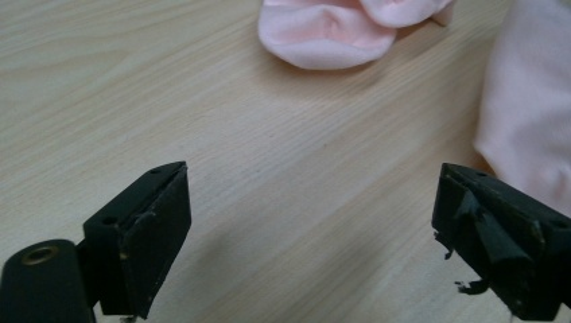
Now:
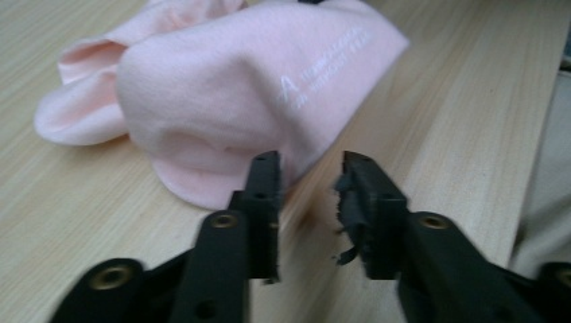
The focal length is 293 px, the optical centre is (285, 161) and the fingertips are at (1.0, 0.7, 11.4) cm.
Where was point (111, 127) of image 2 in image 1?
[325, 58]
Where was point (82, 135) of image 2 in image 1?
[300, 56]
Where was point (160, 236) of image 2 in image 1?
[340, 169]
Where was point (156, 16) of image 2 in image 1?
out of view
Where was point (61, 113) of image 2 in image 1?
[283, 29]
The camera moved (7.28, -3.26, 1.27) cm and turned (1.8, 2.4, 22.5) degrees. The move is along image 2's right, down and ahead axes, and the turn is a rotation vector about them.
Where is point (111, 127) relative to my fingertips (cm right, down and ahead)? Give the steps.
Same point in image 1: (325, 58)
Lens distortion: small
Without the rotation = (325, 58) rotated by (-1.8, -2.4, -22.5) degrees = (272, 63)
Parallax in x = 272 - 111 = 161 px
Pixels from centre = 272 - 285 = -13 px
Depth = (focal length * move right - pixels from centre * move ahead) / parallax = (293 * 7.28 - (-13) * 1.27) / 161 = (2133.04 - (-16.51)) / 161 = 2149.55 / 161 = 13.4 cm
Right of the camera = (x - centre x) * depth / focal length = (111 - 285) * 13.4 / 293 = -8.0 cm
Down from the camera = (y - centre y) * depth / focal length = (127 - 161) * 13.4 / 293 = -1.6 cm
From the fingertips = (right, down, depth) - fingertips = (-8.0, -1.6, 13.4) - (1.0, 0.7, 11.4) = (-9.0, -2.3, 2.0) cm
Between the fingers? no
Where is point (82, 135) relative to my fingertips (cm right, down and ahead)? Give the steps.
Same point in image 1: (300, 56)
Lens distortion: small
Without the rotation = (300, 56) rotated by (-1.8, -2.4, -22.5) degrees = (249, 70)
Parallax in x = 249 - 82 = 167 px
Pixels from centre = 249 - 285 = -36 px
Depth = (focal length * move right - pixels from centre * move ahead) / parallax = (293 * 7.28 - (-36) * 1.27) / 167 = (2133.04 - (-45.72)) / 167 = 2178.76 / 167 = 13.0 cm
Right of the camera = (x - centre x) * depth / focal length = (82 - 285) * 13.0 / 293 = -9.0 cm
Down from the camera = (y - centre y) * depth / focal length = (135 - 161) * 13.0 / 293 = -1.2 cm
From the fingertips = (right, down, depth) - fingertips = (-9.0, -1.2, 13.0) - (1.0, 0.7, 11.4) = (-10.0, -1.9, 1.6) cm
Between the fingers? no
